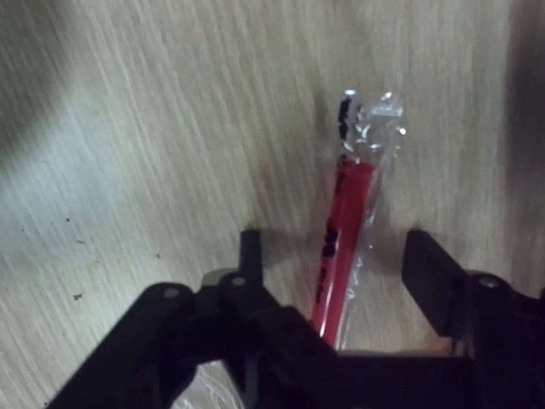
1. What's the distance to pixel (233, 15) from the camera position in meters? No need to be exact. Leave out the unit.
0.14
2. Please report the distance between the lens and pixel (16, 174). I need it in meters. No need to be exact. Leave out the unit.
0.16
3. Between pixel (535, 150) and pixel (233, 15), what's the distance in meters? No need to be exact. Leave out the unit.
0.12
